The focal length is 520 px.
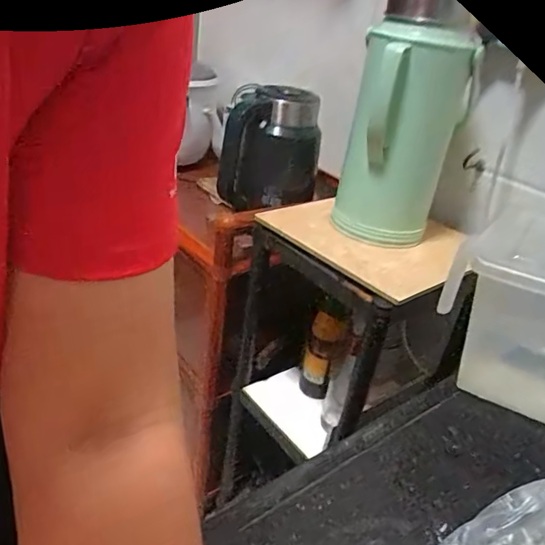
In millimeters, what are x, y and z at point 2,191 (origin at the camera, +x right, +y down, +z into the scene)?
(-101, -30, 193)

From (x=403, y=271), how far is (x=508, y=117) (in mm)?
296

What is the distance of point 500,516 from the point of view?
0.372 metres

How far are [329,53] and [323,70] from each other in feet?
0.111

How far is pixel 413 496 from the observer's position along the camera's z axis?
408 millimetres

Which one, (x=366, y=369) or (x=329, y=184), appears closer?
(x=366, y=369)

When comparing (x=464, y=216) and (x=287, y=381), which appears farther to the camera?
(x=287, y=381)

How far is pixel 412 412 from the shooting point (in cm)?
47.6

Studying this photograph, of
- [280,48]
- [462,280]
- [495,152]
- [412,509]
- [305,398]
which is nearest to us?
[412,509]

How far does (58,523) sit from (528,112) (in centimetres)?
81.6

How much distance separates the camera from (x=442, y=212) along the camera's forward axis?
87.5 cm

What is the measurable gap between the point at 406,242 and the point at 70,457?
64.6cm

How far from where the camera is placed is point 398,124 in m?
0.717

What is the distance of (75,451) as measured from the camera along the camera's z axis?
0.810 feet

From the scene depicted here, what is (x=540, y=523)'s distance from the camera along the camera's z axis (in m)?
0.359

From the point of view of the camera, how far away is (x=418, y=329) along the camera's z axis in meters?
0.608

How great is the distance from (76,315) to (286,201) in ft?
2.201

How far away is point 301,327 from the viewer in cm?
100.0

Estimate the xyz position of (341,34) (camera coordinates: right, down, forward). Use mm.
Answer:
(139, -481, 1042)

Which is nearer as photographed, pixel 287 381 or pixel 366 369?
pixel 366 369

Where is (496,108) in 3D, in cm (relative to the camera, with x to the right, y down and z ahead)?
(36.9, -27.1, 84.9)

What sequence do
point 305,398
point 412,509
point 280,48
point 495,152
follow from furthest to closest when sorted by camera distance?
1. point 280,48
2. point 305,398
3. point 495,152
4. point 412,509

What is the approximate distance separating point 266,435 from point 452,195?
1.776 ft
